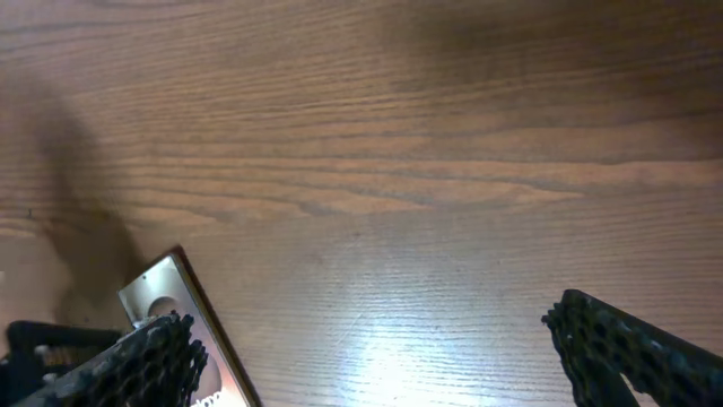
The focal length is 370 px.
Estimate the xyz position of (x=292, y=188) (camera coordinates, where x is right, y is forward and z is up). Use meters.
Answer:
(-0.055, 0.306, 0.011)

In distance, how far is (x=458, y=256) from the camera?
0.889 feet

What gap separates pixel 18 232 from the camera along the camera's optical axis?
384 mm

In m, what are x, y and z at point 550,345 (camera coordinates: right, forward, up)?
(0.046, 0.086, -0.034)

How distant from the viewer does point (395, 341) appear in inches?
11.10

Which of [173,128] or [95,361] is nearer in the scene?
[95,361]

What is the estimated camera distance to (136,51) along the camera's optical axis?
0.348 meters

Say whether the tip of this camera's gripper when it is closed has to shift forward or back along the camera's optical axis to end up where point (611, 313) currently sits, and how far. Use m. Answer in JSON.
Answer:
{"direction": "back", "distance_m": 0.020}

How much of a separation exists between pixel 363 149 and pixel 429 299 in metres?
0.125

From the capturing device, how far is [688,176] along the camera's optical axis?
0.772ft

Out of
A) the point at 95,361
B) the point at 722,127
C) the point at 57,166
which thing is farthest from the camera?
the point at 57,166

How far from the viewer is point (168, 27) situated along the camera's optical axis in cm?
33.9

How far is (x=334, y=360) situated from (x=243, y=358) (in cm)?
8.4

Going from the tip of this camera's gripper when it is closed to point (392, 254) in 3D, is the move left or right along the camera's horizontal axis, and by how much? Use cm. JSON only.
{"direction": "right", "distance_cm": 2.7}

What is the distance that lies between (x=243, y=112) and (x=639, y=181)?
0.997 ft

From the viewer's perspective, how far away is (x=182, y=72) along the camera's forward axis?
0.334 metres

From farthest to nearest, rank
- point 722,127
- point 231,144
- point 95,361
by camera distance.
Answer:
point 231,144
point 722,127
point 95,361

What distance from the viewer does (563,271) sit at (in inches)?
9.96

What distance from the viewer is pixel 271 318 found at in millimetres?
309

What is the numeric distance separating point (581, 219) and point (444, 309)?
0.114m

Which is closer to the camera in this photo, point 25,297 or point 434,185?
point 434,185

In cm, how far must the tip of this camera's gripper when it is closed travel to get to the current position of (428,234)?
19.0

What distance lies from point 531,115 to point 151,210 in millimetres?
333

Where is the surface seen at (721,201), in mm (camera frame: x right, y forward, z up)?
(230, 231, 0)

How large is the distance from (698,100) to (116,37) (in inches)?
18.88

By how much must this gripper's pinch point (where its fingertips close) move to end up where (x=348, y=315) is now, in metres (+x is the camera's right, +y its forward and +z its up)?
(-0.007, 0.197, -0.056)

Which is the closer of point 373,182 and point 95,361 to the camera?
point 95,361
